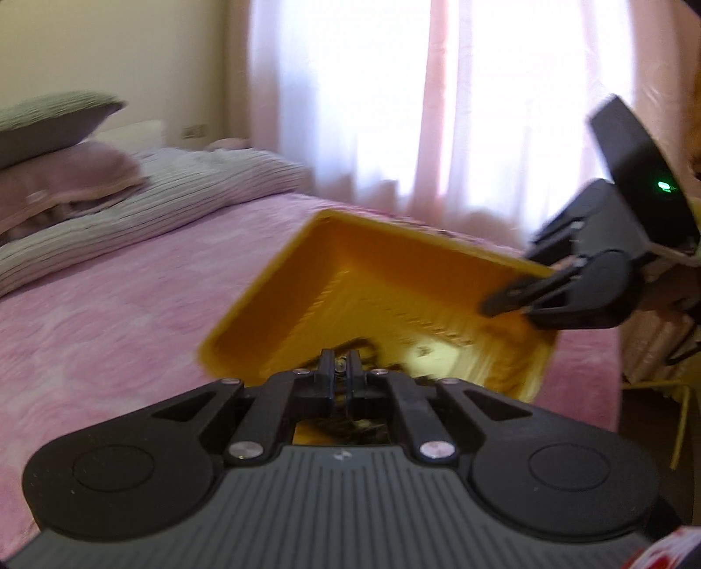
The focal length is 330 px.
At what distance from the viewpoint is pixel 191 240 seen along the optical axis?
0.622 m

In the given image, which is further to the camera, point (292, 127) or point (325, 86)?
point (292, 127)

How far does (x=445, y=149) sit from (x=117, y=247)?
1077mm

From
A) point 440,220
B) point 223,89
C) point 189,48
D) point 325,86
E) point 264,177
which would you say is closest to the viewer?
point 264,177

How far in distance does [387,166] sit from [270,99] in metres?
0.817

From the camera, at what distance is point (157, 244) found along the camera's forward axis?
601mm

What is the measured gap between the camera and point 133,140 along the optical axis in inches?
56.33

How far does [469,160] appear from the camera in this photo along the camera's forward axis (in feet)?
3.482

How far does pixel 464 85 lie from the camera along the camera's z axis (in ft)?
3.105

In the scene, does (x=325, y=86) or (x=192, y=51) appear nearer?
(x=325, y=86)

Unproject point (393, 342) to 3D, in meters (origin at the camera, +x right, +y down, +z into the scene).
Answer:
(0.047, 0.060, 0.296)

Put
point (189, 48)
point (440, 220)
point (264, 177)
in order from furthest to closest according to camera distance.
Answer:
point (189, 48), point (440, 220), point (264, 177)

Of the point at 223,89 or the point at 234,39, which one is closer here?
the point at 234,39

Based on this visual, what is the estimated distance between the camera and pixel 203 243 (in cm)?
61.3

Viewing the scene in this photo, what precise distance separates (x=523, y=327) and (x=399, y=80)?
121.1 cm

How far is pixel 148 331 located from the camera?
36.3 centimetres

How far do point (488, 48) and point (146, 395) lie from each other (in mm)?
1304

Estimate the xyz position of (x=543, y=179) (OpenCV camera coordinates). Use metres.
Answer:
(0.701, -0.343, 0.948)

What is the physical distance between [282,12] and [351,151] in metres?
0.948

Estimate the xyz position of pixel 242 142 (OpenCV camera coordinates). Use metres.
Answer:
(-0.582, -0.785, 1.734)

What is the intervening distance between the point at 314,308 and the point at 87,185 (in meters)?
0.581

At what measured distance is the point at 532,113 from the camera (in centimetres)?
87.8

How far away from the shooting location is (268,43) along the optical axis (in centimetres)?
145.1
